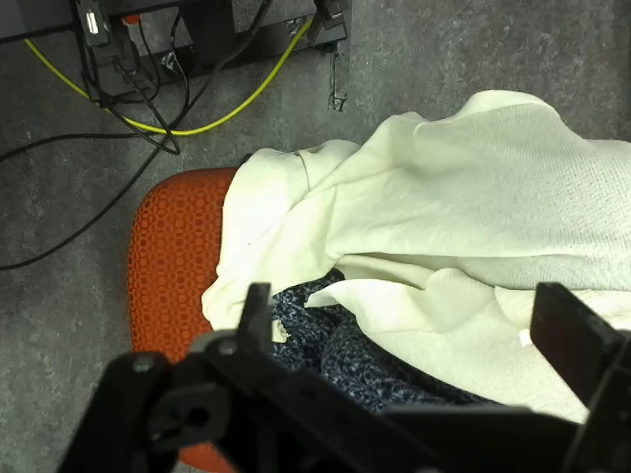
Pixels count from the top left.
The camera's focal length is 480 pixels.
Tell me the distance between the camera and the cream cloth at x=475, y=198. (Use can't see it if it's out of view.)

48.3 cm

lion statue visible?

nope

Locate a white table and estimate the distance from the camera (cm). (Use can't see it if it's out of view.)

can't see it

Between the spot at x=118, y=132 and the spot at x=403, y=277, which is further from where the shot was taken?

the spot at x=118, y=132

